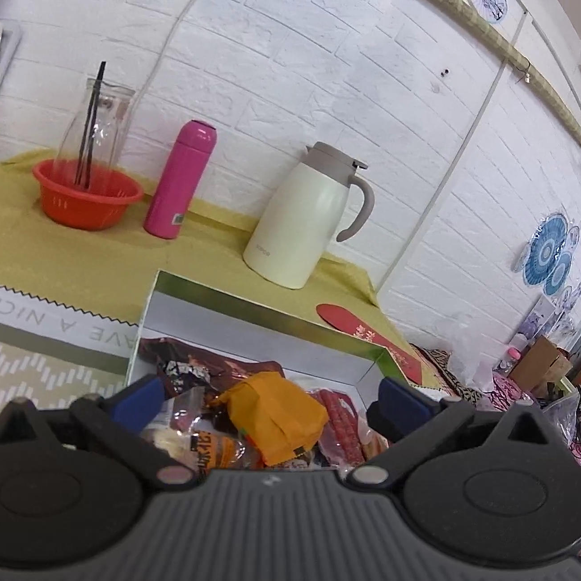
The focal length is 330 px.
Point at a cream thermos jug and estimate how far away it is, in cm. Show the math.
Location: (299, 221)
Endpoints: (268, 279), (354, 159)
Apparent size = √((354 - 268)² + (279 - 159)²) = 148 px
Physical size ≈ 25.7 cm
Depth = focal length · physical size / apparent size = 330 · 25.7 / 148 = 57.3 cm
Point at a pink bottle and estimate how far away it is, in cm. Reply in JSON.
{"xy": [195, 144], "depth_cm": 45.9}
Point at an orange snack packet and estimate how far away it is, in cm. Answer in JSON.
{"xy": [284, 422], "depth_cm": 21.4}
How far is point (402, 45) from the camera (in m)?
0.50
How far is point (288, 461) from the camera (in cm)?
19.7
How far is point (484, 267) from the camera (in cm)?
88.3
